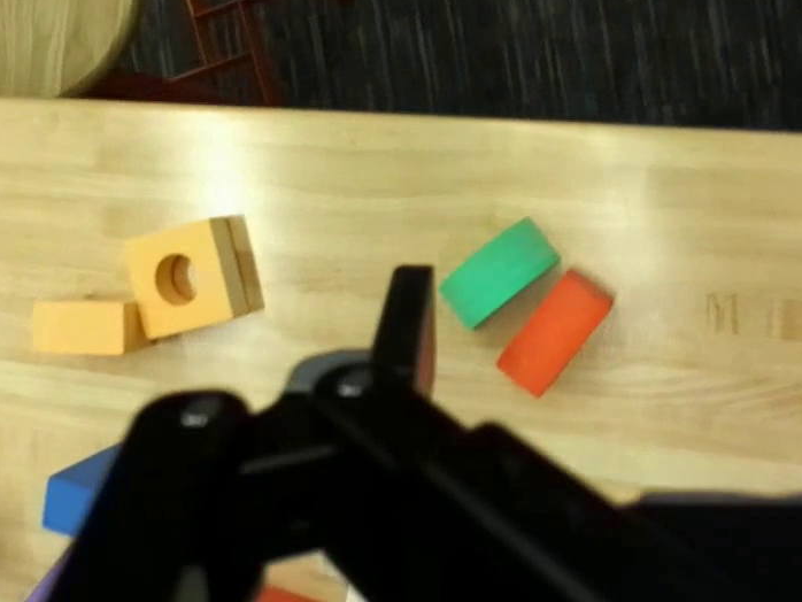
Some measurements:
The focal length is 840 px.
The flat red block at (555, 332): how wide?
0.037 meters
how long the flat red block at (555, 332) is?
0.084 meters
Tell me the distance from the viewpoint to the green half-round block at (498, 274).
0.543 meters
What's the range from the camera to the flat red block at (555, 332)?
0.536 meters
